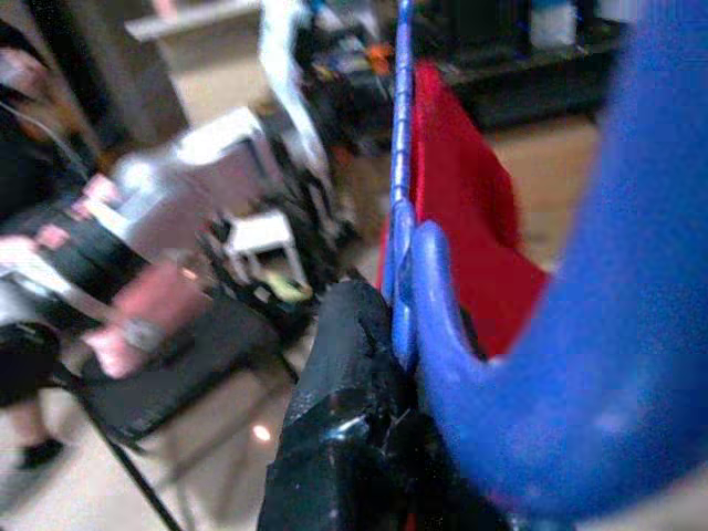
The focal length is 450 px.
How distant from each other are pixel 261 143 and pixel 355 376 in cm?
30.0

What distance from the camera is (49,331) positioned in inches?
10.54

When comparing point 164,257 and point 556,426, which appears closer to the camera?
point 556,426

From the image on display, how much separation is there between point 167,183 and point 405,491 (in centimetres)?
28.5

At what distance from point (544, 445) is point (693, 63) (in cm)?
4.2

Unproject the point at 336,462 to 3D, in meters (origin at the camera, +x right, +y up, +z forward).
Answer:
(-0.002, -0.027, 0.058)

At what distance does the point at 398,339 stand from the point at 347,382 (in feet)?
0.048

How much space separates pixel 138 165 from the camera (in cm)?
29.7

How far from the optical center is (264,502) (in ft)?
0.203

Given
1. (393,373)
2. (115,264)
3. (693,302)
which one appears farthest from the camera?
(115,264)

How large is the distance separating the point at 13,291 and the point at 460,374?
29.6cm

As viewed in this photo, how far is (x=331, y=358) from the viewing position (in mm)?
67

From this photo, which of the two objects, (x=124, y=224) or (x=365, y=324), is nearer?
(x=365, y=324)

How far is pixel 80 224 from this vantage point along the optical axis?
0.911 ft

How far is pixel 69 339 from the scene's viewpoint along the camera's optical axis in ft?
0.912

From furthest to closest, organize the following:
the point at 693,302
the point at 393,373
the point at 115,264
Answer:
the point at 115,264 → the point at 393,373 → the point at 693,302

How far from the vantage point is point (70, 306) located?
0.270 m

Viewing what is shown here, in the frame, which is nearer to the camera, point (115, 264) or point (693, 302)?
point (693, 302)

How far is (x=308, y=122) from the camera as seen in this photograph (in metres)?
0.348

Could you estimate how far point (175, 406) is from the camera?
3.020 feet

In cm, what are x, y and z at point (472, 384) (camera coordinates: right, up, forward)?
(1.7, -1.7, 6.1)

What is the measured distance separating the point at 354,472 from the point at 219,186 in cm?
30.0

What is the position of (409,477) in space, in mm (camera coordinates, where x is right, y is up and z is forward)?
(8, -31, 63)
